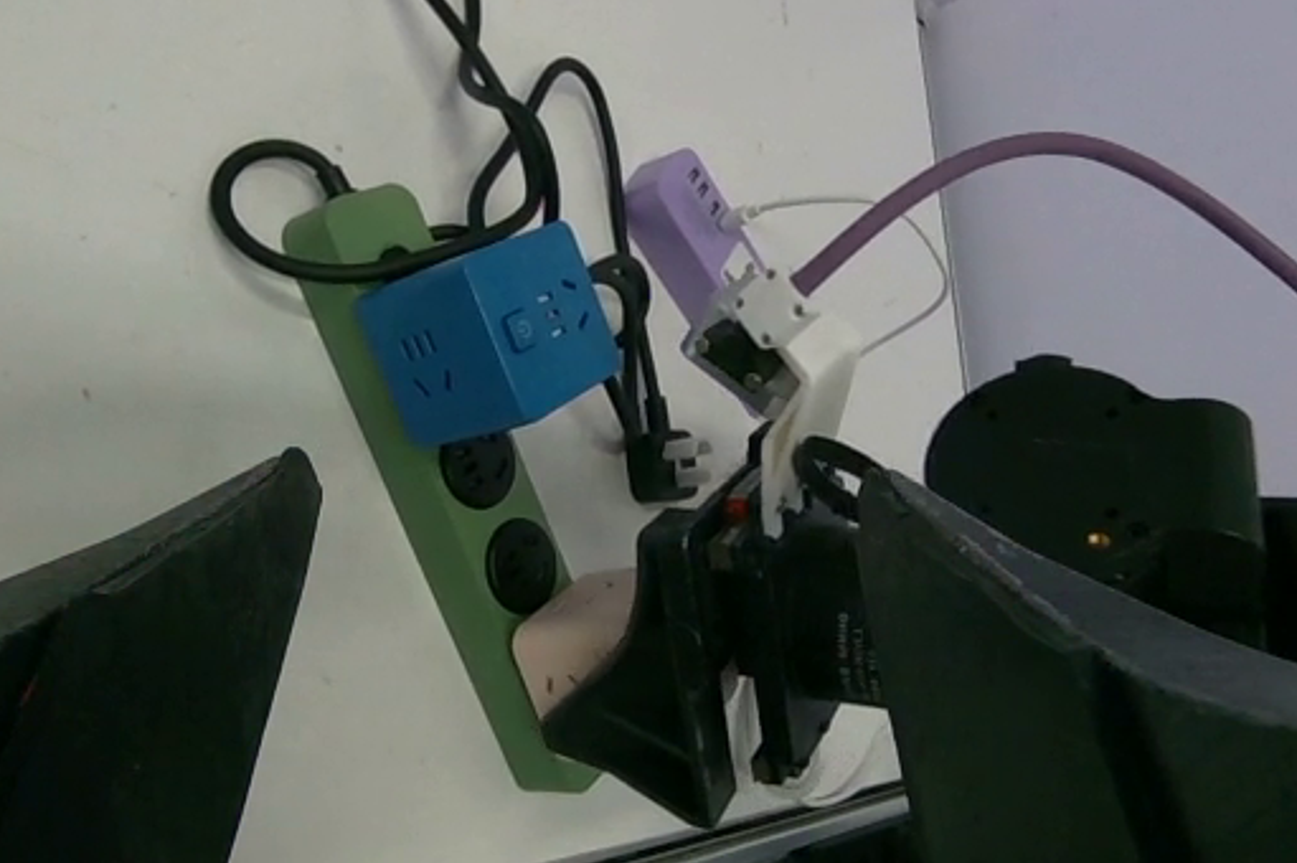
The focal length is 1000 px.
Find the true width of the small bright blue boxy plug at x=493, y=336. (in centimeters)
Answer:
It's about 5.6 cm across.
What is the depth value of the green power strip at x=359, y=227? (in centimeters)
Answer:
36.1 cm.
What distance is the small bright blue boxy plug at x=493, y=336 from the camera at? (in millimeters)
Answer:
Roughly 320 mm.
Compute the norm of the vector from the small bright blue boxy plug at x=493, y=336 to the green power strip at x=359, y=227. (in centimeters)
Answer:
Around 7.9 cm.
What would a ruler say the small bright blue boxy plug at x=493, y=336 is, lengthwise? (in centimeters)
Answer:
around 8.0 cm
